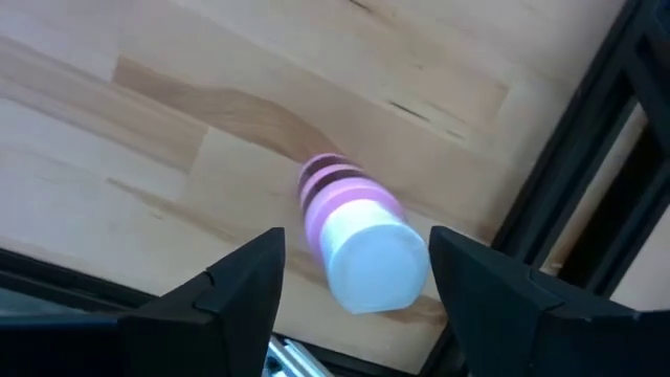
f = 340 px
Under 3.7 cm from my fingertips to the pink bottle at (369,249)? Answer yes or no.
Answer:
Yes.
